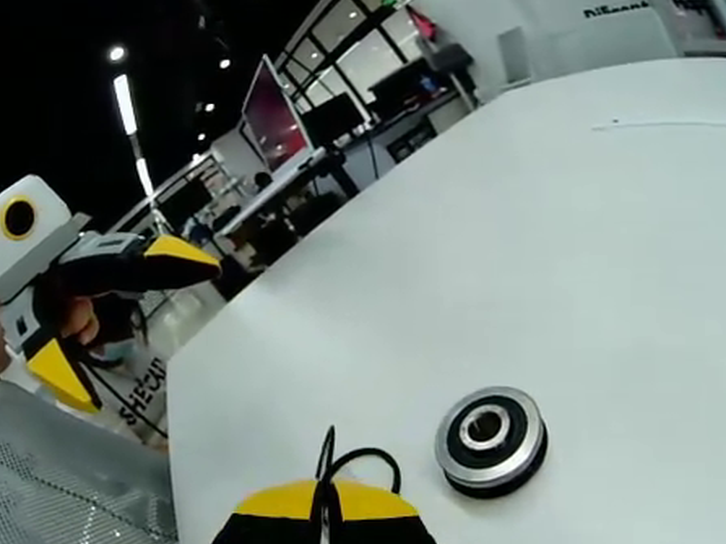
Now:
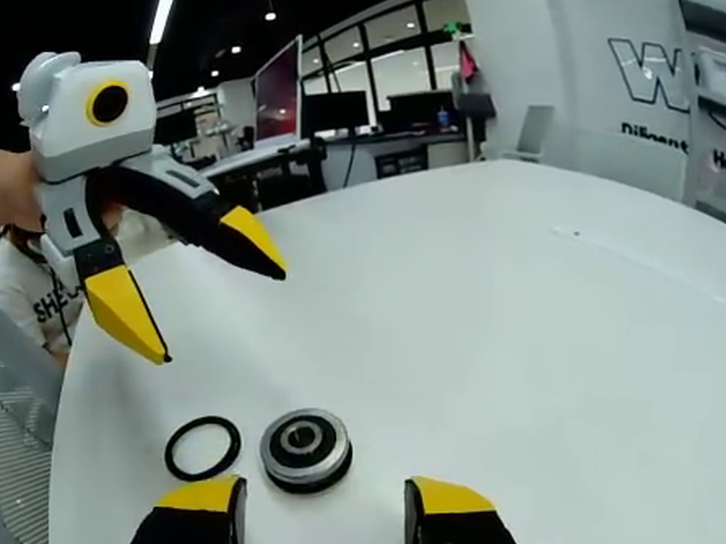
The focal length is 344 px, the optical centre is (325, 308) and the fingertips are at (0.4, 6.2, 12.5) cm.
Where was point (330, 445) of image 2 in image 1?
[521, 431]
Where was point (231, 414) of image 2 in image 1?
[374, 441]
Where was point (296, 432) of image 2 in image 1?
[476, 423]
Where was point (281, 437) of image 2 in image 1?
[460, 431]
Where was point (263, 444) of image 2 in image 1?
[439, 444]
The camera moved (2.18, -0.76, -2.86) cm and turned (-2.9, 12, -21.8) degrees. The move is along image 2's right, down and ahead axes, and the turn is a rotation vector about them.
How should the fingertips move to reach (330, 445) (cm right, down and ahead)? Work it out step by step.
In image 1: (521, 431)
Lens distortion: too large to triangulate
Depth by eye: about 14.8 cm
Right of the camera: about 0.2 cm
Down from the camera: about 6.3 cm
Offset = (right, down, depth) - fingertips = (0.2, 6.3, 14.8) - (0.4, 6.2, 12.5) = (-0.2, 0.1, 2.3) cm
Between the fingers? no
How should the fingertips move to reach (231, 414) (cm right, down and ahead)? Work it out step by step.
In image 1: (374, 441)
Lens distortion: too large to triangulate
Depth by eye: about 19.8 cm
Right of the camera: about -5.7 cm
Down from the camera: about 6.5 cm
Offset = (right, down, depth) - fingertips = (-5.7, 6.5, 19.8) - (0.4, 6.2, 12.5) = (-6.1, 0.3, 7.3) cm
Between the fingers? no
